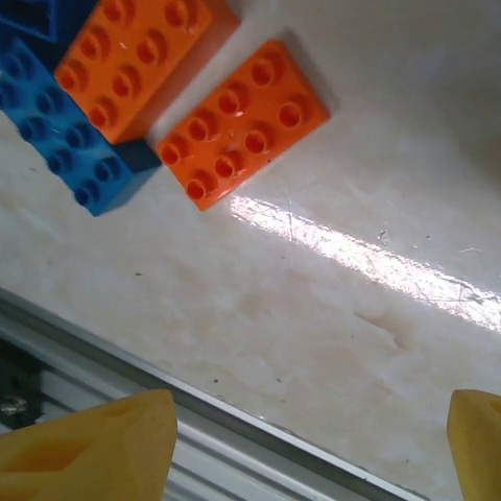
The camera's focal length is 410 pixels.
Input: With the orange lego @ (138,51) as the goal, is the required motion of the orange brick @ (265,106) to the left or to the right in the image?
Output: Left
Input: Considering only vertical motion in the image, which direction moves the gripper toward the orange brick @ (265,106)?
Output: Up
